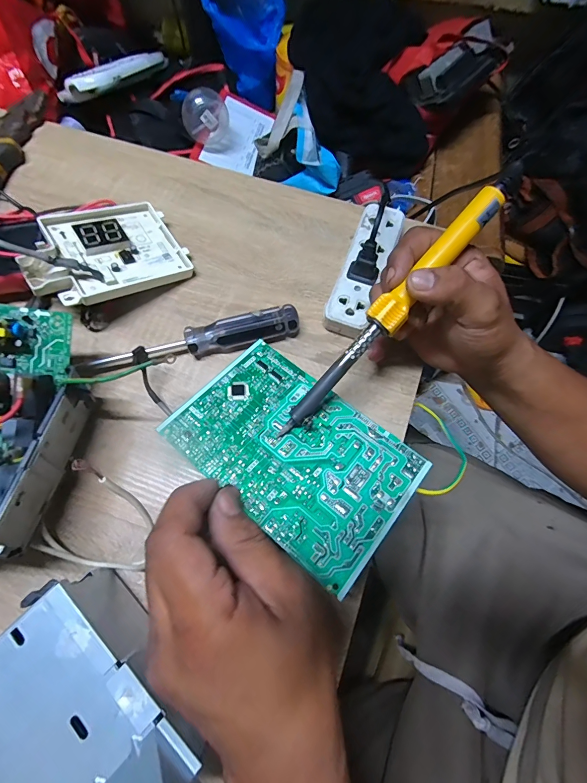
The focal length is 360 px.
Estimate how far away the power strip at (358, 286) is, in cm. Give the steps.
Edges: (388, 206), (338, 333)
True span ≈ 13.4 cm
Span in pixels = √((388 - 338)² + (333 - 206)²) = 136 px
Depth = focal length · true span / span in pixels = 360 · 13.4 / 136 = 35.5 cm
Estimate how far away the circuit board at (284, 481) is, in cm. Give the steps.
Edges: (211, 380), (383, 540)
True span ≈ 17.6 cm
Span in pixels = √((383 - 211)² + (540 - 380)²) = 235 px
Depth = focal length · true span / span in pixels = 360 · 17.6 / 235 = 27.0 cm
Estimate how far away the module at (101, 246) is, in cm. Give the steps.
Edges: (21, 272), (188, 250)
True span ≈ 15.7 cm
Span in pixels = √((188 - 21)² + (272 - 250)²) = 168 px
Depth = focal length · true span / span in pixels = 360 · 15.7 / 168 = 33.6 cm
